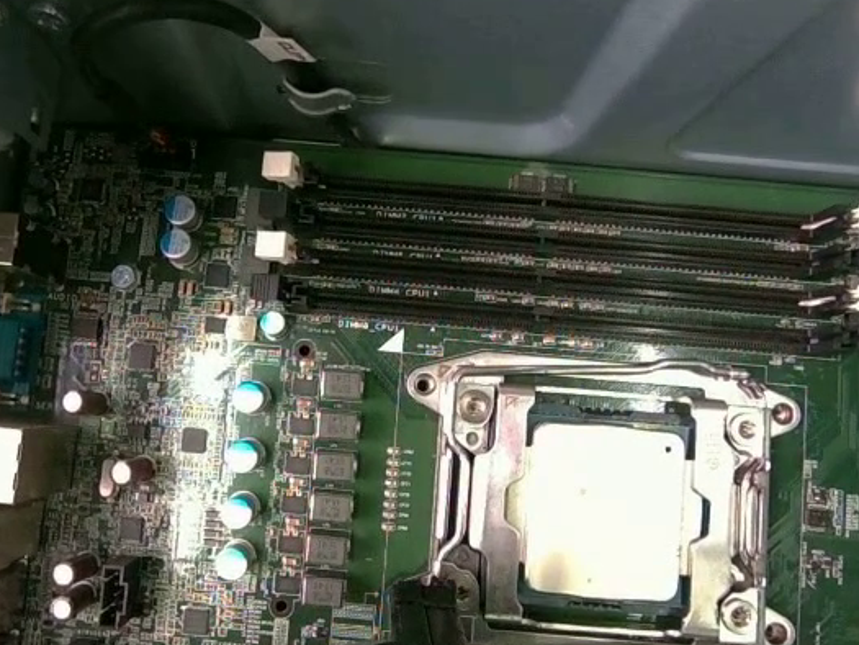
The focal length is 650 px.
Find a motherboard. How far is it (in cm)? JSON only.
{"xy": [239, 326], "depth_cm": 17.1}
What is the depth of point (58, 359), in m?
0.173
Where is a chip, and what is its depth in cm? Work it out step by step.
Location: (341, 383)
Edges: (321, 384), (364, 384)
Apparent span = 364 − 321 = 43 px
True span ≈ 1.1 cm
Distance = focal length × true span / apparent span = 650 × 1.1 / 43 = 16.6 cm
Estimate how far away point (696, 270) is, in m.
0.171
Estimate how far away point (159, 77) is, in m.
0.148
